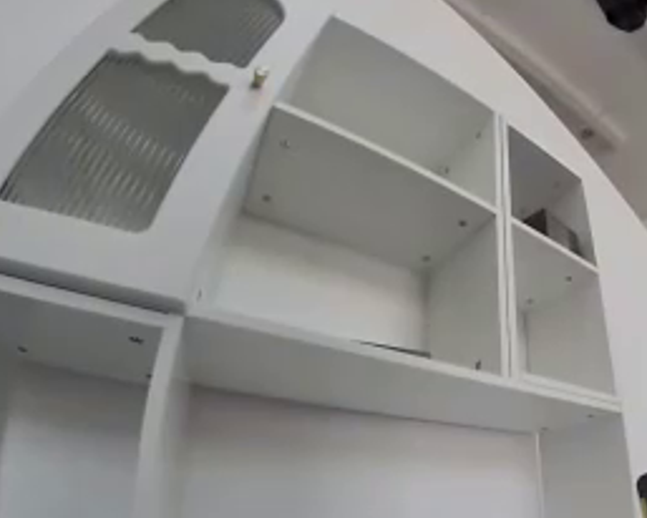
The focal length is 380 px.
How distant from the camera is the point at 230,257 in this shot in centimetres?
67.4

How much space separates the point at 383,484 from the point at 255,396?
0.796 ft

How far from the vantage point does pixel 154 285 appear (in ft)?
1.234

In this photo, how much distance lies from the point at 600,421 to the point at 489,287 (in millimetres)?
334

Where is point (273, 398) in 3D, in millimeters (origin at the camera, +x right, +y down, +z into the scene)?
(-84, 202, 578)

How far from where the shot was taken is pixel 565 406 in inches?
18.59

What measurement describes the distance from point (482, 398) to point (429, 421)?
6.46 inches

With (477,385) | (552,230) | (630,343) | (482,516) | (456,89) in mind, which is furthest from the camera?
(630,343)

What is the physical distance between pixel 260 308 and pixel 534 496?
25.04 inches

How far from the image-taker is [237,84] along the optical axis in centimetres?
53.1

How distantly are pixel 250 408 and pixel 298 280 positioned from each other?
230 millimetres

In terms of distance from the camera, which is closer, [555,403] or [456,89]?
[555,403]

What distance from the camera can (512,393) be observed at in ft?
1.484

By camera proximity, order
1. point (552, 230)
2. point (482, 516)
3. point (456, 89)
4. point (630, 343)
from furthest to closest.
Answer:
point (630, 343) > point (456, 89) > point (552, 230) > point (482, 516)

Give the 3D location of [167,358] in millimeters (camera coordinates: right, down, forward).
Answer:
(-145, 81, 361)

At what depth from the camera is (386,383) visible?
1.559 feet

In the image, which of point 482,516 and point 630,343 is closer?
point 482,516

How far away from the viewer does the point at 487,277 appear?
0.561m

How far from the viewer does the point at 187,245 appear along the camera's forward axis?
0.405m

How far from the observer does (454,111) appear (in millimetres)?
809

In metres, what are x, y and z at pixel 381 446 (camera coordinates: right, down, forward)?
(0.077, 0.298, 0.571)

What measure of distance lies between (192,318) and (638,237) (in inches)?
73.26
